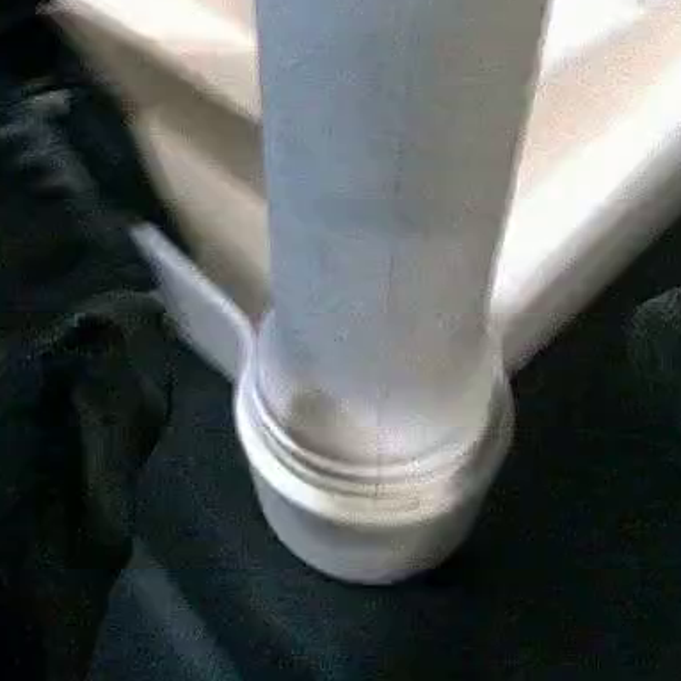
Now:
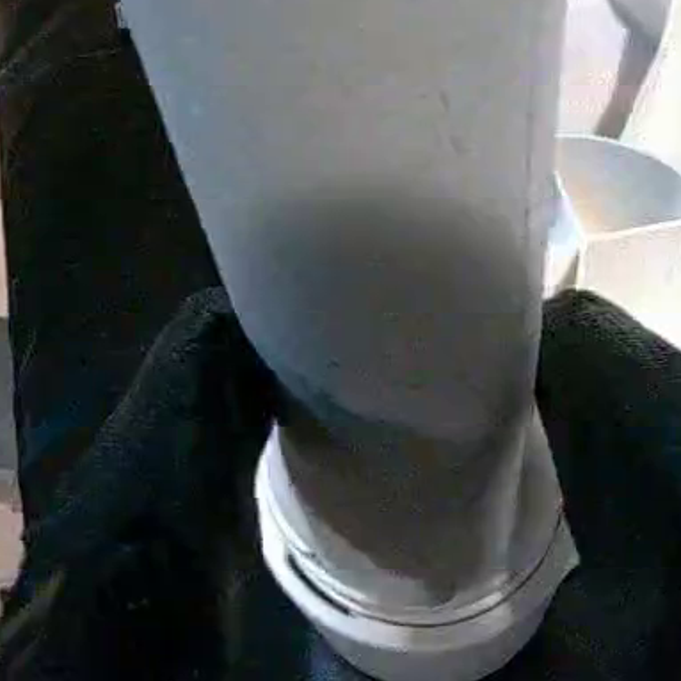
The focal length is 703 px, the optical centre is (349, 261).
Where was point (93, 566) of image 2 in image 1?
on the gripper
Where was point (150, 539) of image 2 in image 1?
on the gripper
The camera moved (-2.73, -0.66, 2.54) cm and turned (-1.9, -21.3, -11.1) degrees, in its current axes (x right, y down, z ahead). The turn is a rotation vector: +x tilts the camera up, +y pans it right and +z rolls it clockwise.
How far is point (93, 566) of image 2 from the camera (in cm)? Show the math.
Same point in image 1: it moves with the camera, so can't triangulate
Estimated depth ≈ 6.4 cm
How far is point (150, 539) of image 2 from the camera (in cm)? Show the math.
Same point in image 1: it moves with the camera, so can't triangulate
Estimated depth ≈ 6.7 cm
